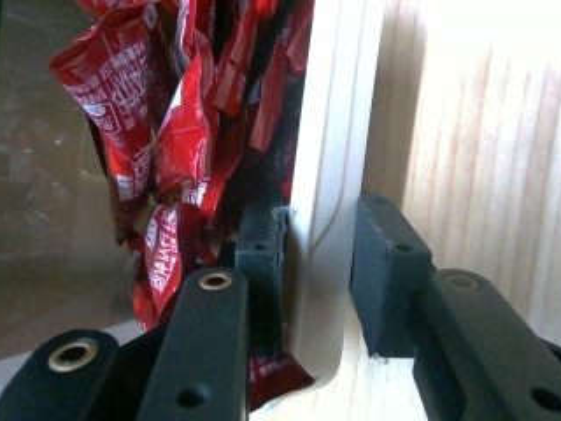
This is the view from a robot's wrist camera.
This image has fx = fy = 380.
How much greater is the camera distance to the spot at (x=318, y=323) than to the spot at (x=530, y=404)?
1.9 inches.
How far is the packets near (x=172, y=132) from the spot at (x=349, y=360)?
4.4 inches.
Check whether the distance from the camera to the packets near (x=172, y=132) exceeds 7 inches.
No.
